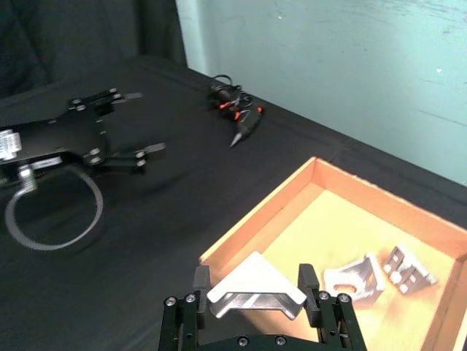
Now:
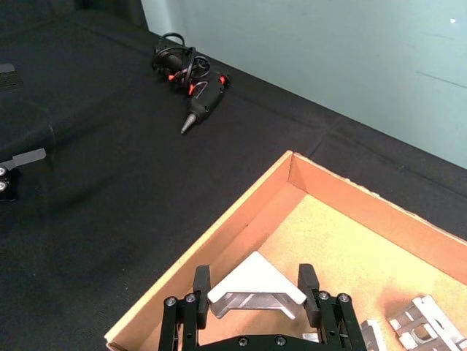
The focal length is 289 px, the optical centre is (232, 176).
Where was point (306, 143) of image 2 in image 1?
[325, 156]
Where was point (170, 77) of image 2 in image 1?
[221, 106]
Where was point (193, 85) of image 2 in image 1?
[238, 113]
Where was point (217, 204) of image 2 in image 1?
[260, 194]
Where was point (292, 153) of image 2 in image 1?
[316, 159]
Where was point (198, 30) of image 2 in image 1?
[229, 71]
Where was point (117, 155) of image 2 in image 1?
[184, 160]
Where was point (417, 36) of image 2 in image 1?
[412, 80]
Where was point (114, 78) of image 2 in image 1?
[175, 106]
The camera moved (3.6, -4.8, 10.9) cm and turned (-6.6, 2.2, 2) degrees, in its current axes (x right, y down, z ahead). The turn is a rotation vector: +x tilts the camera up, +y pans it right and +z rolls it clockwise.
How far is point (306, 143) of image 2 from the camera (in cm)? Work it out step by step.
Same point in image 1: (325, 156)
Lens distortion: small
Corrected for the turn = (325, 156) rotated by (6.6, -2.2, -2) degrees = (313, 119)
Disparity in y = 119 - 143 = -24 px
Pixels from centre = 119 - 176 = -57 px
Depth = (focal length · move down - pixels from centre · move ahead) / disparity = (289 · (-4.8) - (-57) · 10.9) / (-24) = (-1387.2 - (-621.3)) / (-24) = -765.9 / (-24) = 31.9 cm
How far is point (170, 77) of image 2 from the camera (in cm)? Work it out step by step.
Same point in image 1: (221, 106)
Lens distortion: small
Corrected for the turn = (221, 106) rotated by (6.6, -2.2, -2) degrees = (206, 70)
Disparity in x = 206 - 170 = 36 px
Pixels from centre = 206 - 232 = -26 px
Depth = (focal length · move right - pixels from centre · move ahead) / disparity = (289 · 3.6 - (-26) · 10.9) / 36 = (1040.4 - (-283.4)) / 36 = 1323.8 / 36 = 36.8 cm
